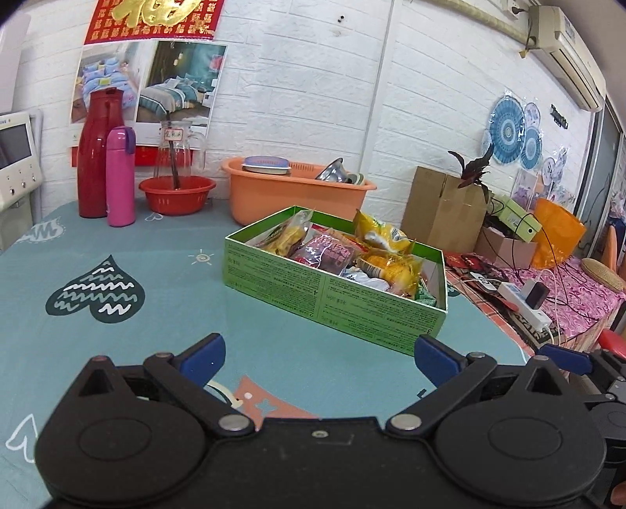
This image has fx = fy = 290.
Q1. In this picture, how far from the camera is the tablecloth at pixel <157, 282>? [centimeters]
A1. about 34.9 cm

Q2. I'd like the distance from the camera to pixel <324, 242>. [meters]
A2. about 0.341 m

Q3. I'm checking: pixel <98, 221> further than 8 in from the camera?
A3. yes

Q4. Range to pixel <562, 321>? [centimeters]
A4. about 63.4 cm

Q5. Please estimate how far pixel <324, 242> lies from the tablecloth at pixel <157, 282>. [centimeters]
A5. about 23.1 cm

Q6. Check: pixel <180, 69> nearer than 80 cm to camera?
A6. yes

